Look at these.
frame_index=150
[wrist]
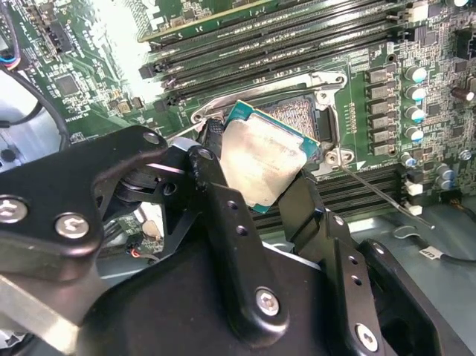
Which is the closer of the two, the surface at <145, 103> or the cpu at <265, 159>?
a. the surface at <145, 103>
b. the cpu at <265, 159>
b.

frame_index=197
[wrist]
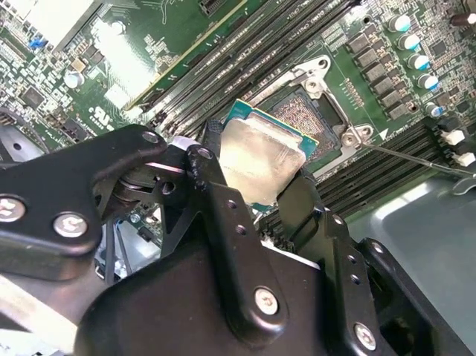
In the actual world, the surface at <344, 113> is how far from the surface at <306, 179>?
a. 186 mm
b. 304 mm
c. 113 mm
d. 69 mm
d.

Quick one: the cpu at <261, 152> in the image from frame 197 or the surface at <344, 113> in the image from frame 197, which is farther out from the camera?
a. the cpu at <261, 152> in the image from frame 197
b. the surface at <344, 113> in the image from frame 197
b.

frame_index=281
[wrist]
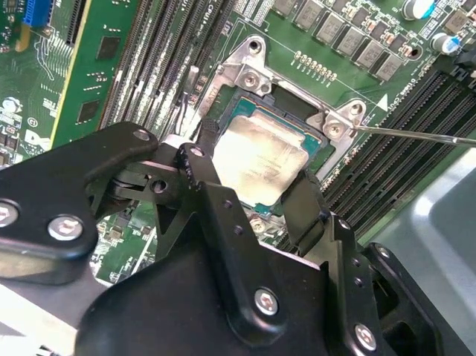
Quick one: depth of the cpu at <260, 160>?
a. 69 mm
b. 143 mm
b.

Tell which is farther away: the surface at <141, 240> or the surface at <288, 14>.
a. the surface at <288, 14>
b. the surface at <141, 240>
b.

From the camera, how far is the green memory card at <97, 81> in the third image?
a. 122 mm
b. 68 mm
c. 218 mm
a.

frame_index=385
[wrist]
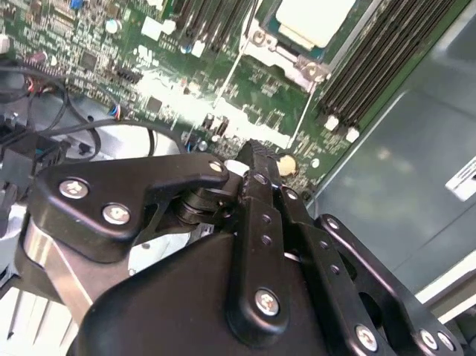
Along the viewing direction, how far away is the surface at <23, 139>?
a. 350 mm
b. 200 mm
b.

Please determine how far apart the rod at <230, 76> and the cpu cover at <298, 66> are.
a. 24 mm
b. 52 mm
b.

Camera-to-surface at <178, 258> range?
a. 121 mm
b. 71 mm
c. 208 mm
b.

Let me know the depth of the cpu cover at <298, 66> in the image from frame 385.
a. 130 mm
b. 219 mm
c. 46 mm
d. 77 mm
b.

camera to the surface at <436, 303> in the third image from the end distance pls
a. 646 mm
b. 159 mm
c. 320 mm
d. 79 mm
b.

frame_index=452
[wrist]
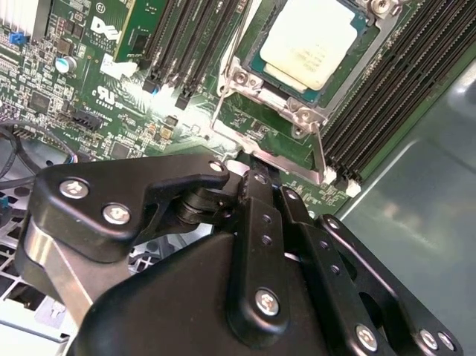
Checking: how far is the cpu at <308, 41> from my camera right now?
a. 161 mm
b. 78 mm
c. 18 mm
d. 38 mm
a.

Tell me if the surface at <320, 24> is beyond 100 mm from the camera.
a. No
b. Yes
b.

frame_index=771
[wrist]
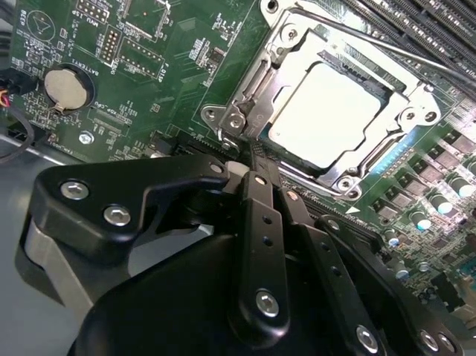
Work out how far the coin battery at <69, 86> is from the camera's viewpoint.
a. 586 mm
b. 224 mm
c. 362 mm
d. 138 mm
d.

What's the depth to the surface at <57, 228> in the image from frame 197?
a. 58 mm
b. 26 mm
a.

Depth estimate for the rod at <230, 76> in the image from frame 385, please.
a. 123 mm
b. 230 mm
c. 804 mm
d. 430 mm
b.

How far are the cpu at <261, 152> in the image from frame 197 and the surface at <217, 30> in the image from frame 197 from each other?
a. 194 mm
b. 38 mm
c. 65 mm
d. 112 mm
c.

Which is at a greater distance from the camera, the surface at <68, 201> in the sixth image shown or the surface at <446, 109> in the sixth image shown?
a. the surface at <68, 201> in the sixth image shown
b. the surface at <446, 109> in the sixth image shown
b.

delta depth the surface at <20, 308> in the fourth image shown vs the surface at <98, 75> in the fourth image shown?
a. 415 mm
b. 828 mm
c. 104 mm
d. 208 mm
d.

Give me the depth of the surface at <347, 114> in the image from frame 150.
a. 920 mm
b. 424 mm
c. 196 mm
c.

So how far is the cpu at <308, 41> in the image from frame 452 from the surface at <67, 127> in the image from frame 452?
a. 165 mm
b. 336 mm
a.

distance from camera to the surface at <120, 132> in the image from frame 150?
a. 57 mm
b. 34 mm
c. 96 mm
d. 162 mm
c.

